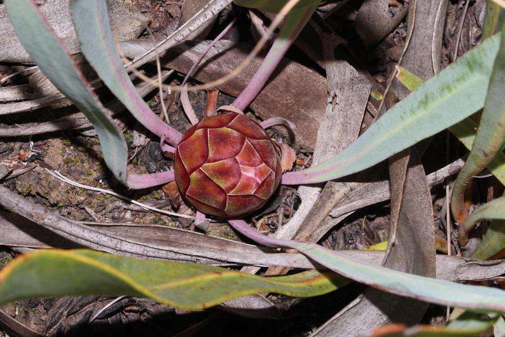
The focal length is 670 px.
How much distance separates the camera from the protea flower bud @ x=227, y=165? ~232 mm
How much distance separates the camera from the thin dry stick @ x=114, y=194? ~263 mm
How much distance separates the camera from the green leaf @ x=414, y=117? ~210 mm
Ignore everything else; how wide is the protea flower bud @ x=227, y=165? ~37 mm
Measure the thin dry stick @ x=114, y=194 for me, longest side. ~61 mm
The green leaf @ x=414, y=117 — how wide is it in reality? ~14 mm
Estimate the distance that separates the thin dry stick @ x=114, y=194 and the protea flower bud @ x=227, y=165. ~57 mm
